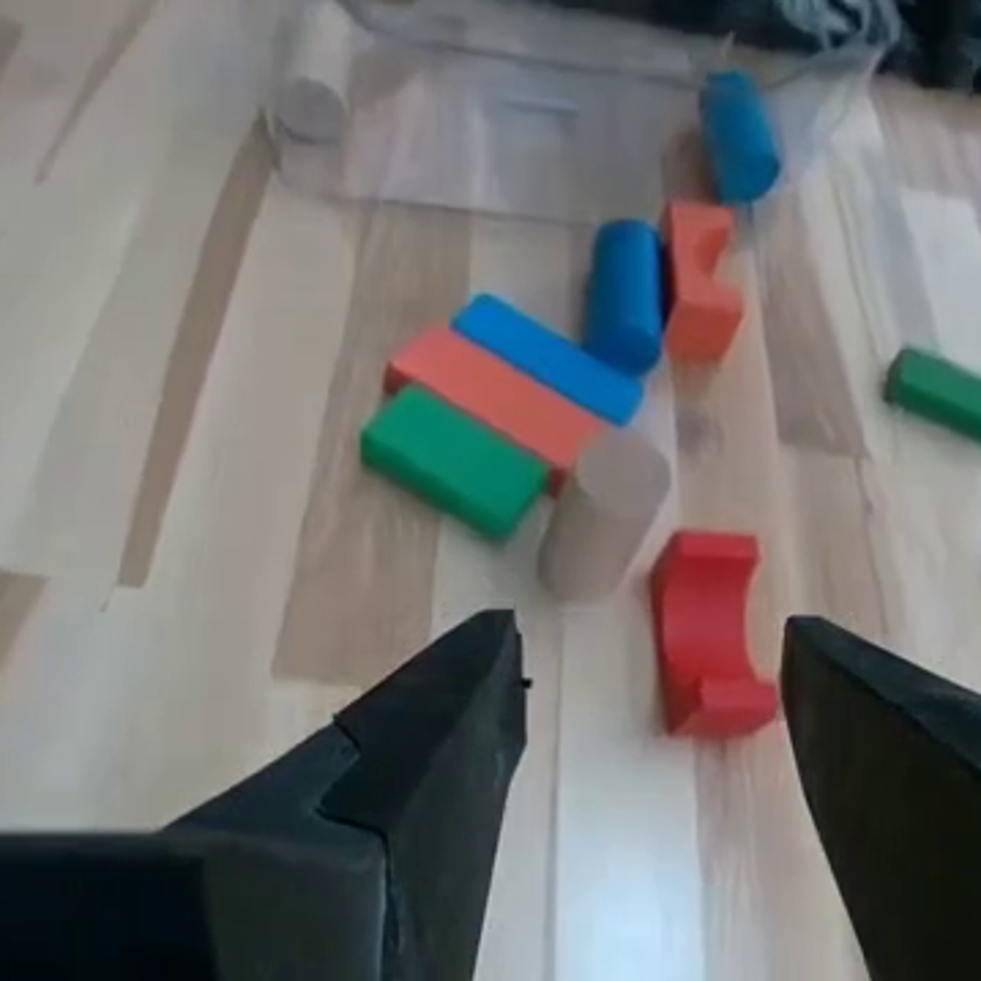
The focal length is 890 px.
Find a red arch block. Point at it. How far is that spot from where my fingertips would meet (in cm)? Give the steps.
Where the fingertips would meet: at (658, 646), depth: about 10.9 cm
Red arch block: at (709, 629), depth: about 29.5 cm
Forward = object depth - fingertip depth = 29.5 - 10.9 = 18.6 cm
Right of the fingertips: about 3.5 cm
Down from the fingertips: about 2.6 cm
Distance = sqrt(forward^2 + right^2 + down^2) = sqrt(18.6^2 + 3.5^2 + 2.6^2) = 19.1 cm
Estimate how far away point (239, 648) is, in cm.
27.0
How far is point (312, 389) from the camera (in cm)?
32.5
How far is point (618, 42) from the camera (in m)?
0.486
